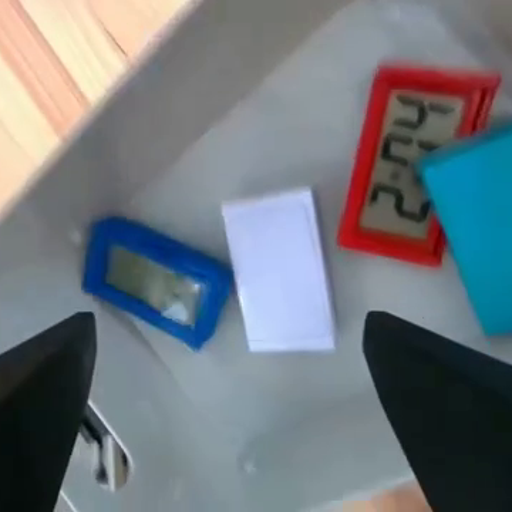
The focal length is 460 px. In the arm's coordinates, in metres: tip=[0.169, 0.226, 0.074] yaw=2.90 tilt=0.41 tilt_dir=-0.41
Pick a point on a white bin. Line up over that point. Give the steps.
White bin: at (253, 431)
Spot straight below the gripper: (295, 255)
Error right in the image ≈ -0.015 m
Error up in the image ≈ -0.088 m
Image right, in the arm's axes = (cos(yaw), sin(yaw)) = (cos(2.90), sin(2.90)) = (-0.971, 0.239)
Image up, in the arm's axes = (-sin(yaw), cos(yaw)) = (-0.239, -0.971)
Move = error right × image right + error up × image up = -0.015 × (-0.971, 0.239) + (-0.088) × (-0.239, -0.971) = (0.036, 0.082) m
Goal = tip + move = (0.169, 0.226) + (0.036, 0.082) = (0.205, 0.308) m
Length of the move = √(0.036² + 0.082²) = 0.090 m
Lined up before moving (within 0.02 m)? 0.090 ≥ 0.02, so no
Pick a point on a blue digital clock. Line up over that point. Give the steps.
Blue digital clock: at (152, 276)
Spot straight below the gripper: (295, 255)
Error right in the image ≈ -0.062 m
Error up in the image ≈ -0.019 m
Image right, in the arm's axes = (cos(yaw), sin(yaw)) = (cos(2.90), sin(2.90)) = (-0.971, 0.239)
Image up, in the arm's axes = (-sin(yaw), cos(yaw)) = (-0.239, -0.971)
Move = error right × image right + error up × image up = -0.062 × (-0.971, 0.239) + (-0.019) × (-0.239, -0.971) = (0.065, 0.004) m
Goal = tip + move = (0.169, 0.226) + (0.065, 0.004) = (0.234, 0.230) m
Length of the move = √(0.065² + 0.004²) = 0.065 m
Lined up before moving (within 0.02 m)? 0.065 ≥ 0.02, so no
